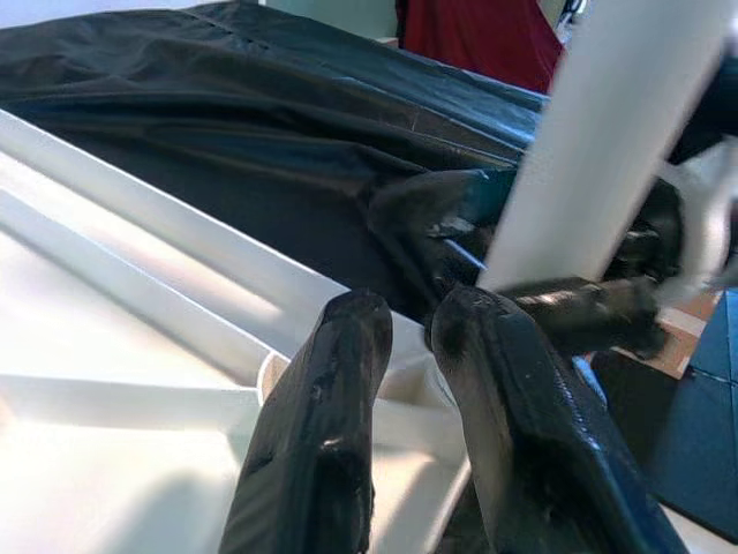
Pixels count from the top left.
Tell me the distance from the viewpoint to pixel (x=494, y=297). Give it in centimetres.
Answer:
about 8.8 centimetres
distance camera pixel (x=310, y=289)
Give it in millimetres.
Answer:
about 235 millimetres
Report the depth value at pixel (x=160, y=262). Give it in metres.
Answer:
about 0.260 metres
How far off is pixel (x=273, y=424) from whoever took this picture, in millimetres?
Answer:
about 65 millimetres
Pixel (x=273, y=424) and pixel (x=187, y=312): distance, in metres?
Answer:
about 0.167 metres
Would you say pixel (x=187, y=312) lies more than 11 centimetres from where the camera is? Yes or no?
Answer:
yes
